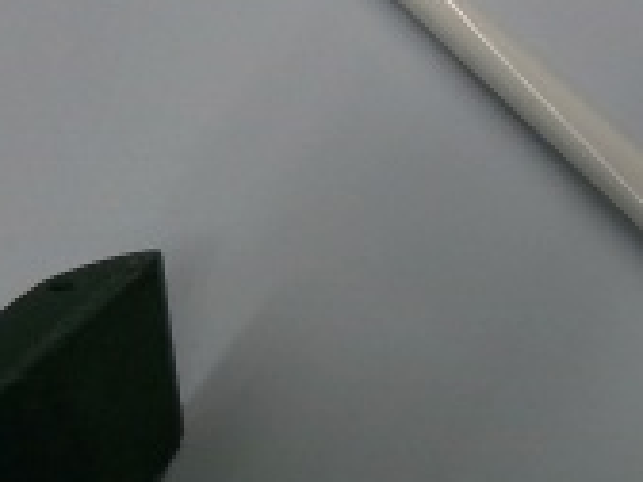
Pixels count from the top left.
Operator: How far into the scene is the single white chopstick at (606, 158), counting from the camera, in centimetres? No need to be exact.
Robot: 12
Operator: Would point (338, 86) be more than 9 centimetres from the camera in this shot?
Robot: Yep.
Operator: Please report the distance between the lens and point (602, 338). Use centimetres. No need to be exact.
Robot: 11
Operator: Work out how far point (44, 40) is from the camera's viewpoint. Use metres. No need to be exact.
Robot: 0.15
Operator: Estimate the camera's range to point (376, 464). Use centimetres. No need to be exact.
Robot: 11
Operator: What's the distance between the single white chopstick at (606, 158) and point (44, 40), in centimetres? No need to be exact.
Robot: 10
